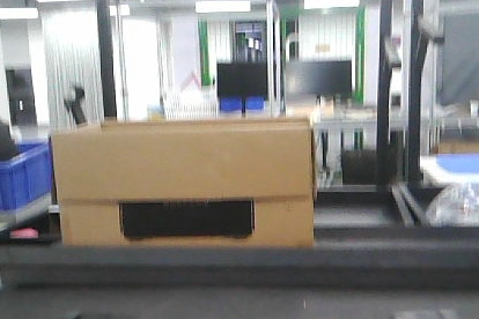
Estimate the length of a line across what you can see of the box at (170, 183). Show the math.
Actual size ≈ 44.9 cm
Endpoints: (57, 183), (312, 183)
Size in pixels = 312 - 57 = 255 px
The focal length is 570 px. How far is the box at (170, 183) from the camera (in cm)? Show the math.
Depth = focal length · actual size / size in pixels = 570 · 44.9 / 255 = 100.4 cm
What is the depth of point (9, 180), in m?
1.667
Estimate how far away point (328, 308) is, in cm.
92.1
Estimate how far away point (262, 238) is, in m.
1.030
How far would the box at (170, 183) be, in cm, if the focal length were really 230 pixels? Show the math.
Depth = focal length · actual size / size in pixels = 230 · 44.9 / 255 = 40.5 cm
